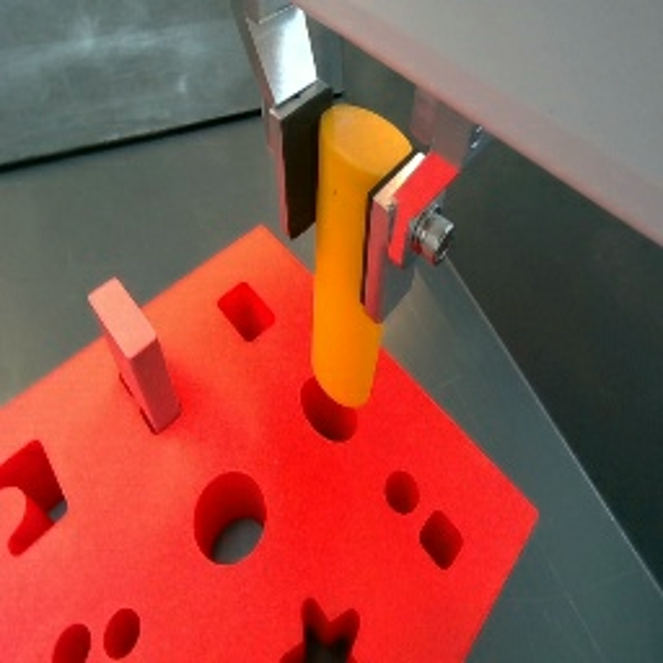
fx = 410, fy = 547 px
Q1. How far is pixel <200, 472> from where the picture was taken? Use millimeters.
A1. 210 mm

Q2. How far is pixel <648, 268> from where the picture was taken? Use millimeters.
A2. 235 mm

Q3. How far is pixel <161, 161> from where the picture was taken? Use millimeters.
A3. 421 mm

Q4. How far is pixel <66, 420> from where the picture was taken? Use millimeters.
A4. 220 mm

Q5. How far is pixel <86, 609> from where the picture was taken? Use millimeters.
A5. 177 mm

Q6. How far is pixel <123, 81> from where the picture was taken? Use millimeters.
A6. 422 mm

